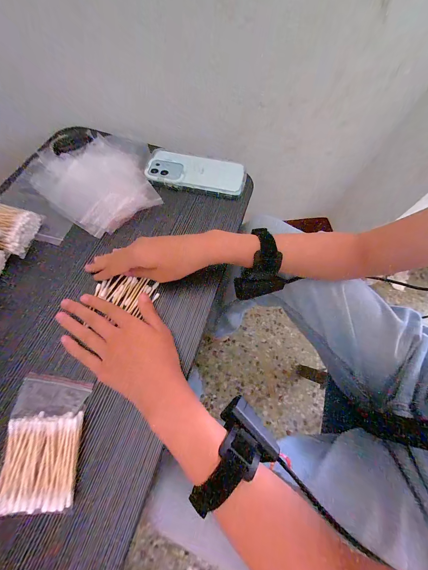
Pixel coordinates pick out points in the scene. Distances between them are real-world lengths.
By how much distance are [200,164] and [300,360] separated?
673 millimetres

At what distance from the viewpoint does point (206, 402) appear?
0.67 meters

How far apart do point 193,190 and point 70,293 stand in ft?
0.79

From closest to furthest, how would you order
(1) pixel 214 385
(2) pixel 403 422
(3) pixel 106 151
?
1. (2) pixel 403 422
2. (3) pixel 106 151
3. (1) pixel 214 385

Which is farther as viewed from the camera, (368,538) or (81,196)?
(81,196)

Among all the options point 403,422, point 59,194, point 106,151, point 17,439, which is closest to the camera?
point 17,439

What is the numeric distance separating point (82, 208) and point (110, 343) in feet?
0.68

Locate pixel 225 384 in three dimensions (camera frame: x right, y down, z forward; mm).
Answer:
(40, 327, 696)

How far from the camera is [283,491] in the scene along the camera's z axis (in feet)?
0.70

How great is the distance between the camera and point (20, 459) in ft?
0.67

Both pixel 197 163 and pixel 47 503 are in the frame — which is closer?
pixel 47 503

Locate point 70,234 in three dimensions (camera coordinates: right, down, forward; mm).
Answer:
(-207, -73, 315)

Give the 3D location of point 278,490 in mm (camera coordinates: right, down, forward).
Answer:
(66, 208, 214)

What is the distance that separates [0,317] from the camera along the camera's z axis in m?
0.28

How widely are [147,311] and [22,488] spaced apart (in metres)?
0.19

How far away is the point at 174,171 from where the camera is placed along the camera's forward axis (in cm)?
36.3

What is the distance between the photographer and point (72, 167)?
339 mm

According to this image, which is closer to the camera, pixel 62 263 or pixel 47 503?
pixel 47 503

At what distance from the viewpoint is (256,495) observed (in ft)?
0.68

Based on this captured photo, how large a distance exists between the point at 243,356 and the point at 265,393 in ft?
0.43

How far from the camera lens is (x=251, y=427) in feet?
0.78

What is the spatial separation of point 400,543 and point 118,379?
34.3cm

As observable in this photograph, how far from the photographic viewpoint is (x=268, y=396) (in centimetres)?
68.5
